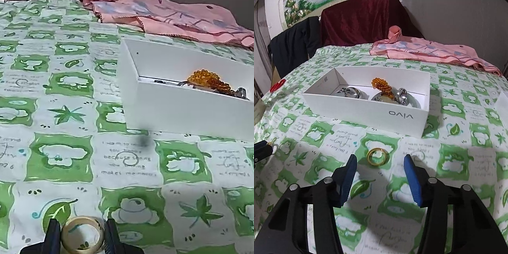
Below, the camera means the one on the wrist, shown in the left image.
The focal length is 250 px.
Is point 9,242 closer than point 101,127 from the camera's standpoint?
Yes

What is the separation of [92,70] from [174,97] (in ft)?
0.380

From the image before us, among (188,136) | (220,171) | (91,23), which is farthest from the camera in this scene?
(91,23)

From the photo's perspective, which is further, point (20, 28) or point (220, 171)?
point (20, 28)

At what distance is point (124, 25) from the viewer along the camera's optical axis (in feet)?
1.380

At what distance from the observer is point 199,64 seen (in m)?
0.279

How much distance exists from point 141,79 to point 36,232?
0.205 meters

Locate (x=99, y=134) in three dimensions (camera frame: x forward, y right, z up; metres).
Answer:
(0.192, -0.021, -0.006)

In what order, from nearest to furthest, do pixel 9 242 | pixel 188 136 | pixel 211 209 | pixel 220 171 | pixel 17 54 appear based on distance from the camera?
pixel 9 242 < pixel 211 209 < pixel 220 171 < pixel 188 136 < pixel 17 54

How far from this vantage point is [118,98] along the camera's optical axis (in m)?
0.241

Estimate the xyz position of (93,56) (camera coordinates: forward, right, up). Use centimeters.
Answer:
(30.1, -4.0, 8.9)

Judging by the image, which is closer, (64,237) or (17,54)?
(64,237)

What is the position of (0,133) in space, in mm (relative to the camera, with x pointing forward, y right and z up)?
(170, -95, -3)

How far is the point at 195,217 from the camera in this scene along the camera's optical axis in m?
0.151

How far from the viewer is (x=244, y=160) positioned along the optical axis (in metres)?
0.209

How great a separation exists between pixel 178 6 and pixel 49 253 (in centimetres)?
82.2

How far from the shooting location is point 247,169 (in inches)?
7.94

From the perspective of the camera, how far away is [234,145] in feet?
0.733

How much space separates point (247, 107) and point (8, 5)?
0.505 m

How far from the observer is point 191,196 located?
0.164 meters

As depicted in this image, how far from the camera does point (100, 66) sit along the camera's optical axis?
0.930 ft

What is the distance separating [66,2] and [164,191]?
1.625ft

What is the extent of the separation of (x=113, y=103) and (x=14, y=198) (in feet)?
0.427
